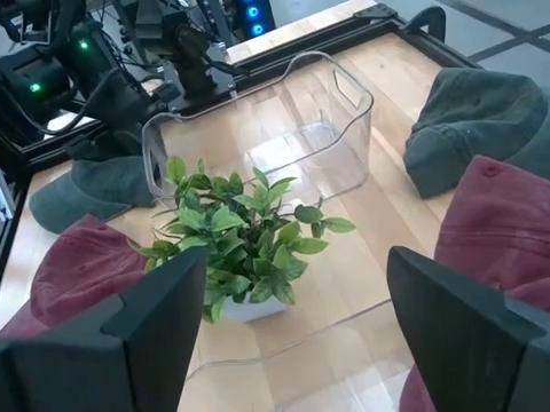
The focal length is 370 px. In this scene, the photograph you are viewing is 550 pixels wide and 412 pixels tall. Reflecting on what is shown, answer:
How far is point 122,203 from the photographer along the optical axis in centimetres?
54.6

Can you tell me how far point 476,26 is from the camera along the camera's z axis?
217.8 cm

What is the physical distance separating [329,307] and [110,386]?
330 millimetres

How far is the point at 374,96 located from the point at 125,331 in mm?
569

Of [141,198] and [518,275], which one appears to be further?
[141,198]

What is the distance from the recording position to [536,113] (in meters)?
0.384

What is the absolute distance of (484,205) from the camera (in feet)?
0.646

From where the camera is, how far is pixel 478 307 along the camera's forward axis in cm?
7.0

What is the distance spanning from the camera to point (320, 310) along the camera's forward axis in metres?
0.366

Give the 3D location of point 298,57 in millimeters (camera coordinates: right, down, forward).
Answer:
(43, -276, 695)

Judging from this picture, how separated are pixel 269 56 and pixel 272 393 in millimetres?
610

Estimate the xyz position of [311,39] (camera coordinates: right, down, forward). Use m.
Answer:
(0.069, -0.322, 0.723)

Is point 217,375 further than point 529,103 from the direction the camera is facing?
No

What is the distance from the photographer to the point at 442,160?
15.75 inches

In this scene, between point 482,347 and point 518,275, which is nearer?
point 482,347

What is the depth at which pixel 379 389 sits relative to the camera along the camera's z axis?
0.308 m

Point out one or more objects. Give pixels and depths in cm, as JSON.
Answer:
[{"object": "maroon hat", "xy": [540, 230], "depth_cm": 18.0}]

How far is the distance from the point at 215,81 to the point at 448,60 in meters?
0.392
